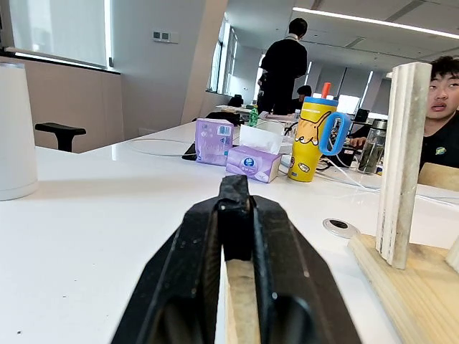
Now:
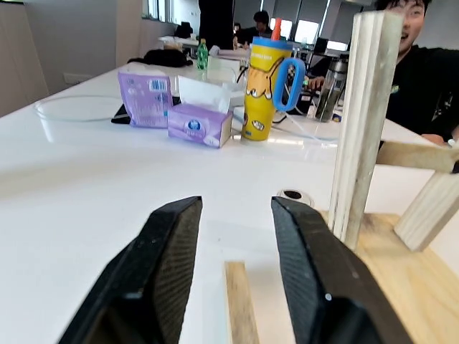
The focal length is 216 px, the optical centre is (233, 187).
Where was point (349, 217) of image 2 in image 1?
[397, 230]
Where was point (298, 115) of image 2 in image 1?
[342, 166]
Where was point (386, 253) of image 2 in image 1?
[438, 276]
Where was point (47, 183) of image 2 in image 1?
[138, 189]
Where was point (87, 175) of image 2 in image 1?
[166, 188]
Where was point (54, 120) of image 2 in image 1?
[141, 152]
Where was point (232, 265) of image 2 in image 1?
hidden
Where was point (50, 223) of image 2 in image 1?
[141, 213]
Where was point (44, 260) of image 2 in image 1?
[136, 234]
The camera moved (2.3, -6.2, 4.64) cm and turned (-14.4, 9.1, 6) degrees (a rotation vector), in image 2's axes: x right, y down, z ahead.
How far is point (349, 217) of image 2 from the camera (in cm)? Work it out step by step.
In image 1: (397, 230)
Lens distortion: small
With the camera's turn undone = (397, 230) rotated by (14.4, -9.1, -6) degrees = (348, 160)
Shift in y = 160 - 217 = -57 px
Pixels from centre = 160 - 187 = -27 px
Depth = (focal length * move down - pixels from centre * move ahead) / shift = (216 * (-6.2) - (-27) * 4.64) / (-57) = (-1339.2 - (-125.28)) / (-57) = -1213.92 / (-57) = 21.3 cm
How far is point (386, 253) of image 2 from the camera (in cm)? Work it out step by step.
In image 1: (438, 276)
Lens distortion: small
With the camera's turn undone = (438, 276) rotated by (14.4, -9.1, -6) degrees = (377, 194)
Shift in y = 194 - 253 = -59 px
Pixels from centre = 194 - 187 = 7 px
Depth = (focal length * move down - pixels from centre * move ahead) / shift = (216 * (-6.2) - 7 * 4.64) / (-59) = (-1339.2 - 32.48) / (-59) = -1371.68 / (-59) = 23.2 cm
